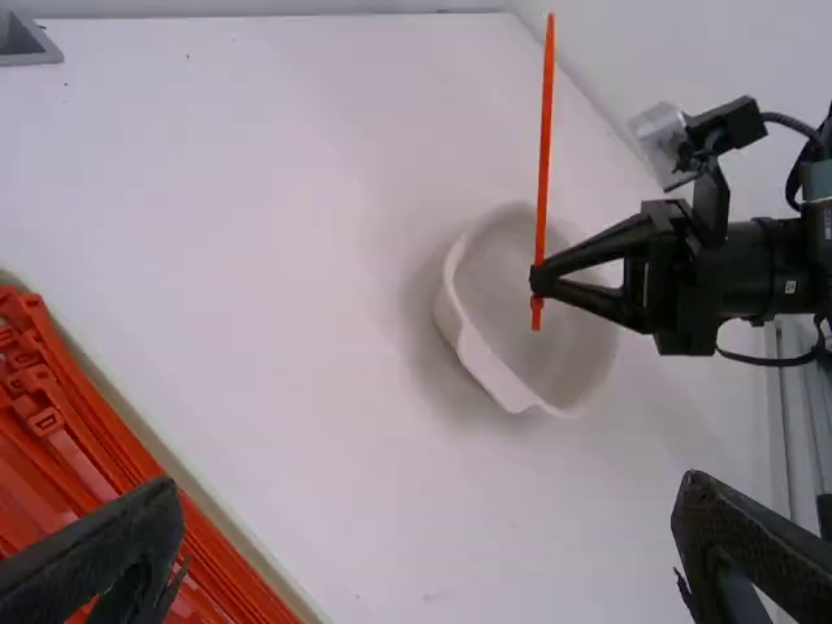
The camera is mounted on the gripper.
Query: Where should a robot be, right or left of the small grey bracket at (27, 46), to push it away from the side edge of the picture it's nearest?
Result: Left
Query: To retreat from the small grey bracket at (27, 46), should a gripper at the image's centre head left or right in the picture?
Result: Right
